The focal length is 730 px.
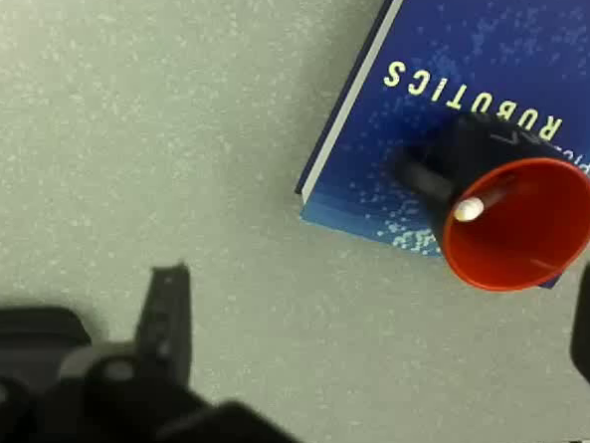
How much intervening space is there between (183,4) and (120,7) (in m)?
0.04

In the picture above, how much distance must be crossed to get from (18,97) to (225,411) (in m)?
0.41

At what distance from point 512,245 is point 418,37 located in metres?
0.14

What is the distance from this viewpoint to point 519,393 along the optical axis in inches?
26.39

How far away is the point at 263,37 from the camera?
46.2 cm

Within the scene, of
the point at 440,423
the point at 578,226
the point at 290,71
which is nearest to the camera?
the point at 578,226

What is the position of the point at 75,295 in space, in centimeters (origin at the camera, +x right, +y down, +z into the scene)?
(-16.7, 5.6, 54.4)

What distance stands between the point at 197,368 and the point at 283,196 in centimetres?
17.4

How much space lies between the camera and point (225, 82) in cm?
47.4

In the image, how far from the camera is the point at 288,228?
54.2 centimetres

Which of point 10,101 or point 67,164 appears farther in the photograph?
point 67,164

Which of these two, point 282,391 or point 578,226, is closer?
point 578,226

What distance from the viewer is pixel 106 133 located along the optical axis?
18.92 inches

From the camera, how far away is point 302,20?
0.46 m

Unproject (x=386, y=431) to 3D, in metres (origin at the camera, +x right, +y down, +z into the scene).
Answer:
(0.081, 0.190, 0.673)

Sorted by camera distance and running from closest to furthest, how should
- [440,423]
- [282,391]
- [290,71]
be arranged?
[290,71] → [282,391] → [440,423]

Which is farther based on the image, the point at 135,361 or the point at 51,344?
the point at 51,344

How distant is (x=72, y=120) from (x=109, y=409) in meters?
0.40

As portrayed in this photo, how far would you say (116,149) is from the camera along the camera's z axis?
0.49 metres

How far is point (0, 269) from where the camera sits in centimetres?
52.3

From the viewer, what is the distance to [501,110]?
1.559 feet

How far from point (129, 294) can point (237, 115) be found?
166mm

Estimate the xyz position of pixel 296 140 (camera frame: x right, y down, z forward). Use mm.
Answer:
(1, -56, 505)
